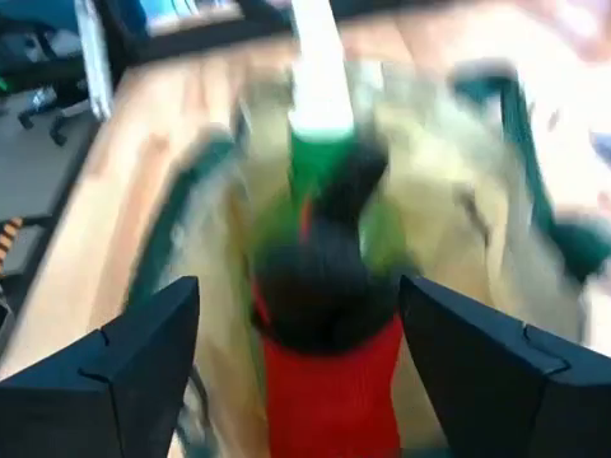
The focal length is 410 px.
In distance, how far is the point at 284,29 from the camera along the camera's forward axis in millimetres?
558

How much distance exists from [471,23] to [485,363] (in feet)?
1.740

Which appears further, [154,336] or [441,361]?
[441,361]

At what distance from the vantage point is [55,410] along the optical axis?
0.043 m

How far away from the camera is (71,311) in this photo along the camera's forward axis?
30.6cm

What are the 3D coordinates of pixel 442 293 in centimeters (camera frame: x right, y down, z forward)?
(3.1, 1.5, 9.8)

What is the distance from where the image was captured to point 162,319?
0.077 metres

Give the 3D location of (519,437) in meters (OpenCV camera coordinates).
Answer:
(0.034, 0.034, 0.070)

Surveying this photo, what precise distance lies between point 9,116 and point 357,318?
3.018 m

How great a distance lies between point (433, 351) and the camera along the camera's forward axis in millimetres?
95

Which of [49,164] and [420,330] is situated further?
[49,164]

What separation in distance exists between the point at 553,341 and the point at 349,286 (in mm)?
64

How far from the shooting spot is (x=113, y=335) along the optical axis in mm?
70

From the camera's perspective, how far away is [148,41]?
0.588 metres

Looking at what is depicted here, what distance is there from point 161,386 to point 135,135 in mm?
437

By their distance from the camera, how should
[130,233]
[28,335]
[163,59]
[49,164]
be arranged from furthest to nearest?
[49,164] → [163,59] → [130,233] → [28,335]

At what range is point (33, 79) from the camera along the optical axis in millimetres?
587
